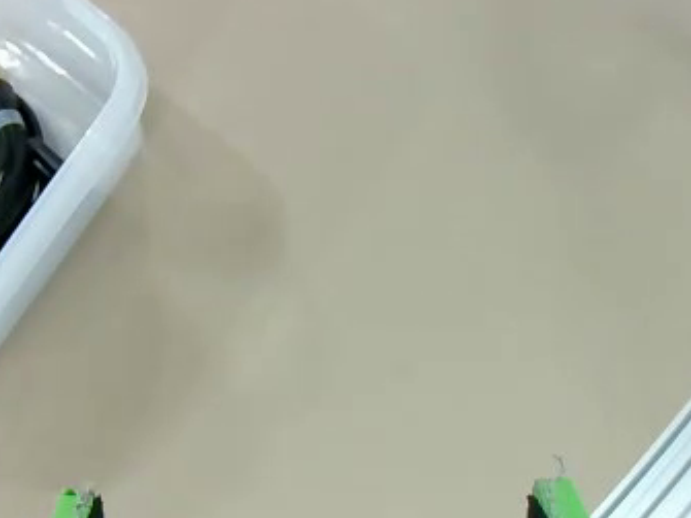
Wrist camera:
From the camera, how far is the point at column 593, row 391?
about 448 millimetres
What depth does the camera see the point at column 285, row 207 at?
about 450 millimetres
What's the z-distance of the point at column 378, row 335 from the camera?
about 444 millimetres
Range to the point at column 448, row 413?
about 441 millimetres
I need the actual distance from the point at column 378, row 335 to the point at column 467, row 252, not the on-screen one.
about 74 millimetres
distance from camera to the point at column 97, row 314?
about 436 millimetres
